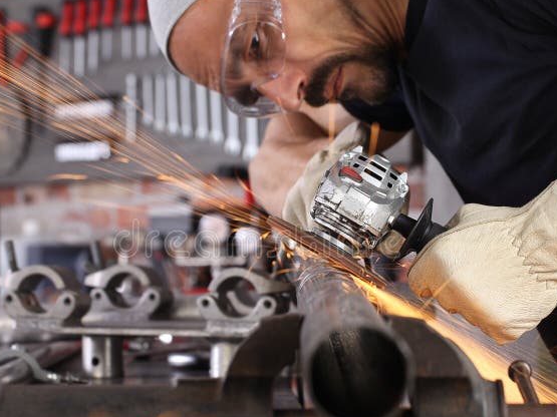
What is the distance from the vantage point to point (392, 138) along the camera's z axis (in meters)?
1.95

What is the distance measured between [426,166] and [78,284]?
180 cm

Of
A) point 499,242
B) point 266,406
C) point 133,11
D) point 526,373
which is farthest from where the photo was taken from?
point 133,11

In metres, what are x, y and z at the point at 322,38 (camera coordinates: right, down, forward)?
(0.09, -0.36, 1.49)

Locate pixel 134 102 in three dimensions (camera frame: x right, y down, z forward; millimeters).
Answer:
(-857, -631, 4173)

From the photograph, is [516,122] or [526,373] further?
[516,122]

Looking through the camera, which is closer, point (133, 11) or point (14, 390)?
point (14, 390)

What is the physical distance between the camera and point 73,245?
151 inches

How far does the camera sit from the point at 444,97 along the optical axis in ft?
4.48

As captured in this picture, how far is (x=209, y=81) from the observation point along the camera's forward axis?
5.28 feet

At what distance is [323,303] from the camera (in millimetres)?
577

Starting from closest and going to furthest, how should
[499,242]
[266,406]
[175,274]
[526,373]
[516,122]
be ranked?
[266,406] → [526,373] → [499,242] → [516,122] → [175,274]

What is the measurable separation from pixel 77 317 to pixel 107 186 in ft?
10.7

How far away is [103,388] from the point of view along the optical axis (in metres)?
0.61

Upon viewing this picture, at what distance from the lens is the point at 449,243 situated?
107 centimetres

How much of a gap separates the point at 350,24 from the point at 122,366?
0.84 m

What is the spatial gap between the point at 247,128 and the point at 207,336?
270 cm

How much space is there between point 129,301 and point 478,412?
1.05m

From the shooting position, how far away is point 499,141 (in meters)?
1.33

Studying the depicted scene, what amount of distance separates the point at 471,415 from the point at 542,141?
849 millimetres

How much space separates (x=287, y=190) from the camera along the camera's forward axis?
6.04ft

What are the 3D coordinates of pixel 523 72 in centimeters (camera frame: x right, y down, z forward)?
(42, -23, 122)
